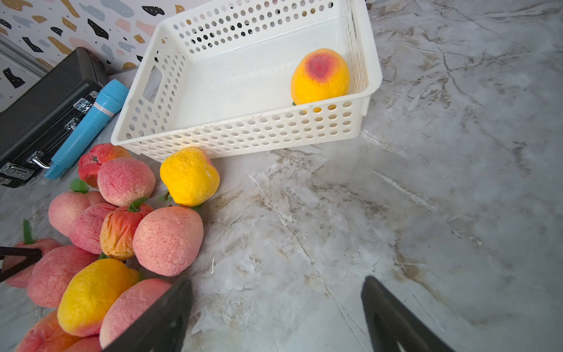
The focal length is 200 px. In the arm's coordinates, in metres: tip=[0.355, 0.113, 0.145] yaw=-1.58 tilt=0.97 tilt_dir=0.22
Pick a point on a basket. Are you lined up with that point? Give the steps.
Basket: at (243, 122)
Going straight down, the gripper lands at: (317, 284)
Error right in the picture ≈ -0.052 m
Error up in the picture ≈ 0.144 m
Picture right, in the arm's axes = (cos(yaw), sin(yaw)) = (cos(-1.58), sin(-1.58)) = (-0.009, -1.000)
Picture up, in the arm's axes = (-sin(yaw), cos(yaw)) = (1.000, -0.009)
Move = error right * picture right + error up * picture up = -0.052 * (-0.009, -1.000) + 0.144 * (1.000, -0.009) = (0.144, 0.051) m
Target = tip + move = (0.355, 0.113) + (0.144, 0.051) = (0.499, 0.164) m
Length of the move = sqrt(0.144^2 + 0.051^2) = 0.153 m
Lined up (within 0.02 m)? 0.153 >= 0.02, so no
